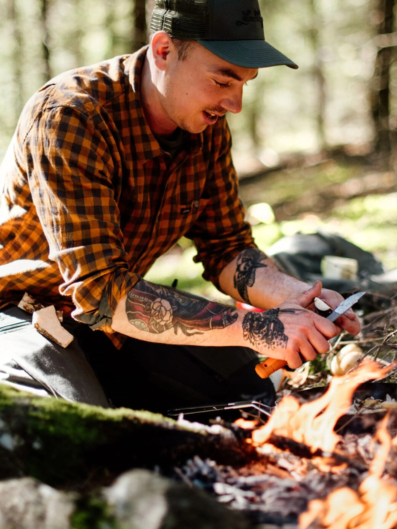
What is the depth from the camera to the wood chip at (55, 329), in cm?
267.8
